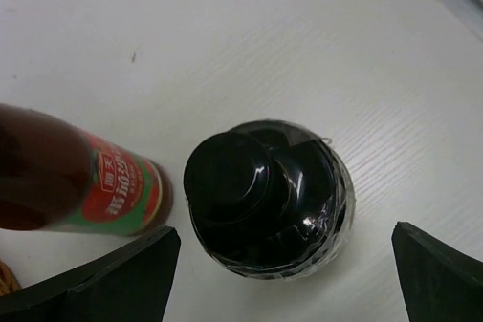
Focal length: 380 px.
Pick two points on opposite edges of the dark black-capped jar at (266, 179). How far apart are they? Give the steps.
Physical span ≈ 5.7 cm
Opposite edges: (253, 121), (289, 277)
Apparent span = √((289 − 253)² + (277 − 121)²) = 160 px
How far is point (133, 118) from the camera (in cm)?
26.4
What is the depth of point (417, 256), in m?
0.119
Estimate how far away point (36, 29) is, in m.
0.289
